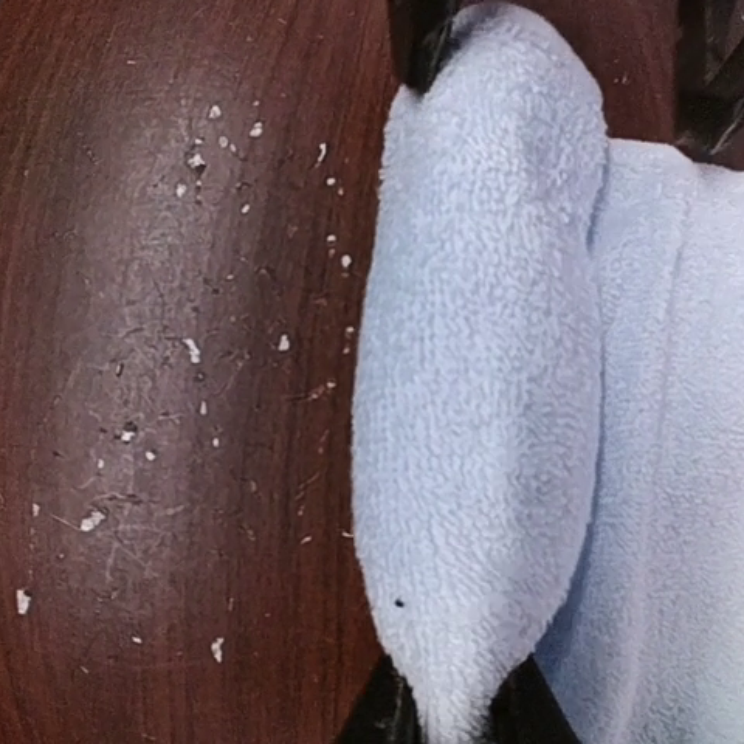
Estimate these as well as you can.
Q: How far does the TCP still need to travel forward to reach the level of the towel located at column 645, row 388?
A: 1.8 inches
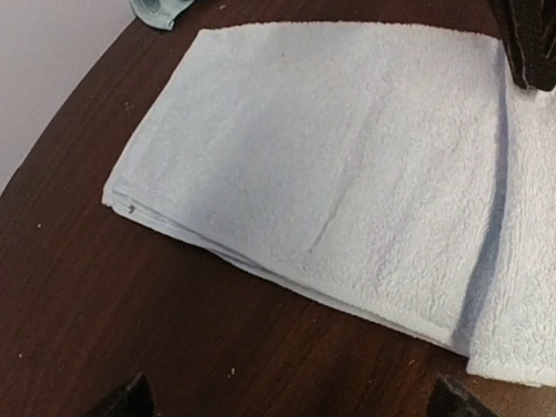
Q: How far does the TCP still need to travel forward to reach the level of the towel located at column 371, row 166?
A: 4.4 inches
